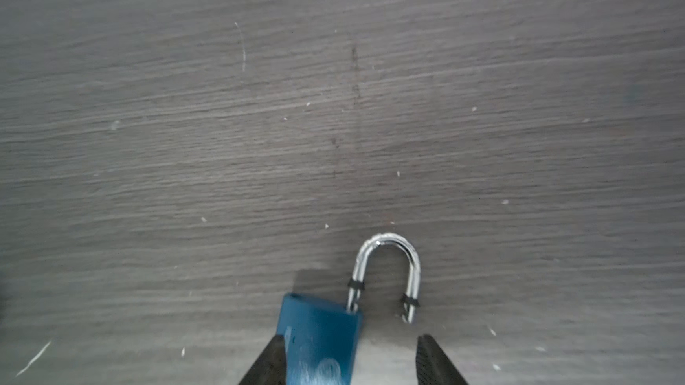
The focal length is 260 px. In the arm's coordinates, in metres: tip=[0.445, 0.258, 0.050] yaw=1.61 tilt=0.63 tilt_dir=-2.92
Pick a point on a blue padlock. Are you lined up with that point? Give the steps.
Blue padlock: at (320, 327)
Going straight down, the gripper lands at: (358, 326)
Error right in the image ≈ -0.016 m
Error up in the image ≈ 0.000 m
Image right, in the arm's axes = (cos(yaw), sin(yaw)) = (cos(1.61), sin(1.61)) = (-0.039, 0.999)
Image up, in the arm's axes = (-sin(yaw), cos(yaw)) = (-0.999, -0.039)
Move = error right × image right + error up × image up = -0.016 × (-0.039, 0.999) + 0.000 × (-0.999, -0.039) = (0.001, -0.016) m
Goal = tip + move = (0.445, 0.258) + (0.001, -0.016) = (0.446, 0.242) m
Distance to move = √(0.001² + (-0.016)²) = 0.016 m
Lined up (within 0.02 m)? 0.016 < 0.02, so yes
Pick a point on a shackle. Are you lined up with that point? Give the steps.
Shackle: at (382, 239)
Going straight down, the gripper lands at: (358, 326)
Error right in the image ≈ 0.011 m
Error up in the image ≈ 0.036 m
Image right, in the arm's axes = (cos(yaw), sin(yaw)) = (cos(1.61), sin(1.61)) = (-0.039, 0.999)
Image up, in the arm's axes = (-sin(yaw), cos(yaw)) = (-0.999, -0.039)
Move = error right × image right + error up × image up = 0.011 × (-0.039, 0.999) + 0.036 × (-0.999, -0.039) = (-0.036, 0.010) m
Goal = tip + move = (0.445, 0.258) + (-0.036, 0.010) = (0.409, 0.268) m
Distance to move = √((-0.036)² + 0.010²) = 0.037 m
Lined up (within 0.02 m)? 0.037 ≥ 0.02, so no
